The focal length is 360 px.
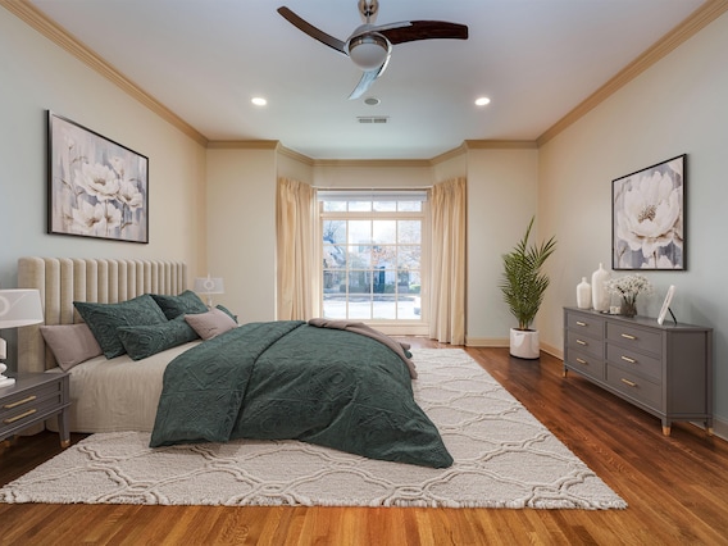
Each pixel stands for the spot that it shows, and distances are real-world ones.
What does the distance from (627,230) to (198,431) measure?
3702 mm

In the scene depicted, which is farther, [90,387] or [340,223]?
[340,223]

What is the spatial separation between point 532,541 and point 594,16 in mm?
3132

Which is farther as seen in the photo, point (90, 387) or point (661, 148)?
point (661, 148)

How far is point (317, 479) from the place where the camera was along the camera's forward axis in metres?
1.87

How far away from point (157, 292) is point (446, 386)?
2987 millimetres

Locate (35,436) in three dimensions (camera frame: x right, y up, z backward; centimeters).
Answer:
(-214, -107, -242)

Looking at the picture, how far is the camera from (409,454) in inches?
77.2

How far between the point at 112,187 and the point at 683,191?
4.58 metres

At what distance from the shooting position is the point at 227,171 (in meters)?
4.98

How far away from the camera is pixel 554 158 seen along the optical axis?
14.8 ft

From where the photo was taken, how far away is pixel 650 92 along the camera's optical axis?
292cm

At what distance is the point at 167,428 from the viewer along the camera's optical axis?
2128 millimetres

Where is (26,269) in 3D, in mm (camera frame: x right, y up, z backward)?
(-2139, 20, -2355)

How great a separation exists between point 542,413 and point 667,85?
8.87 feet

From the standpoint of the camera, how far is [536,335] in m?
4.38

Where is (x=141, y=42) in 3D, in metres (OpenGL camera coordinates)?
(-1.70, 1.76, -2.82)

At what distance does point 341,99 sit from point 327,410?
3.01 m

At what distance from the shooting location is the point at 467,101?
376 centimetres

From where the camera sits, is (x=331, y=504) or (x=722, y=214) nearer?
(x=331, y=504)

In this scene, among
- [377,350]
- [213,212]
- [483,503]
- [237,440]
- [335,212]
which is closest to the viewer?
[483,503]

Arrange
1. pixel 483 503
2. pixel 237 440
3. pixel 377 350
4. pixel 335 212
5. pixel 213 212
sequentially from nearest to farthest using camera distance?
pixel 483 503 < pixel 237 440 < pixel 377 350 < pixel 213 212 < pixel 335 212

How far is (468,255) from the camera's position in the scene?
501 cm
